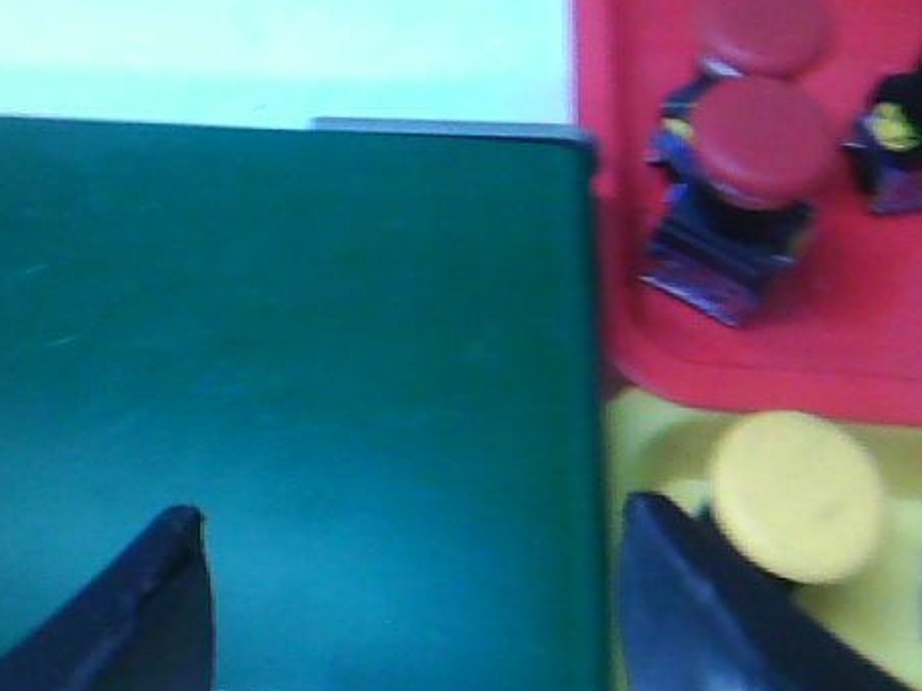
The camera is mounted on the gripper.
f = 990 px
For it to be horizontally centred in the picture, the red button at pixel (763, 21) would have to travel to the left.
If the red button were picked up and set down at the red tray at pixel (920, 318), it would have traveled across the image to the right.
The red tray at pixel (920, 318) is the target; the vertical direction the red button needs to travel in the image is down.
